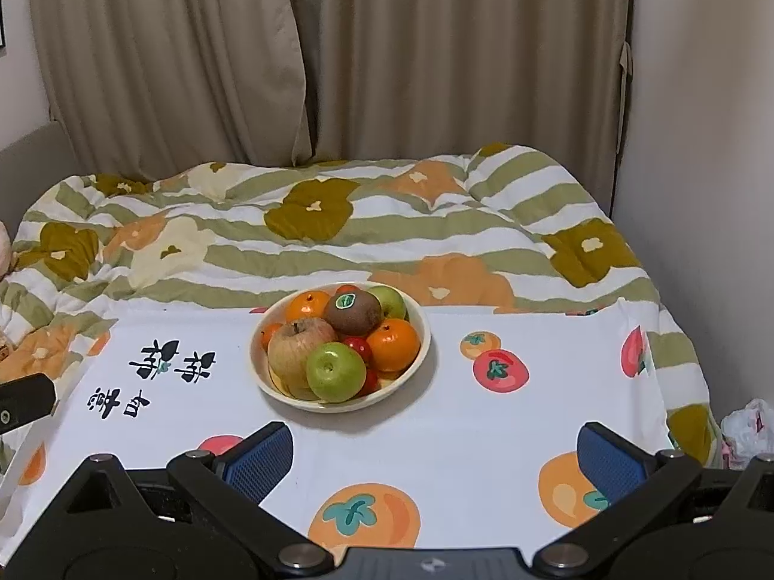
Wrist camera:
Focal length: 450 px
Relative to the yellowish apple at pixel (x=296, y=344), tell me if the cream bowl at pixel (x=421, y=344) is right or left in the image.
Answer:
right
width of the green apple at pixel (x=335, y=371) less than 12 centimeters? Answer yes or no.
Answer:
yes
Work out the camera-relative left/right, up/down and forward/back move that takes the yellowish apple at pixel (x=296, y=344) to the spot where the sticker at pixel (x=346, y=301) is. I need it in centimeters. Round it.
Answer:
4 right, 4 up and 4 forward
